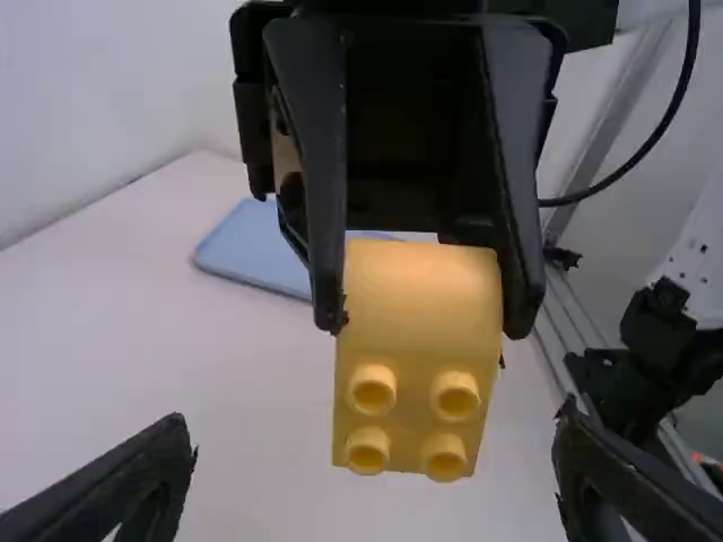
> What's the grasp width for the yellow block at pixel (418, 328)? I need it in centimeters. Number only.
3
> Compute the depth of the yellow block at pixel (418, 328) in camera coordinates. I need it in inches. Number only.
3
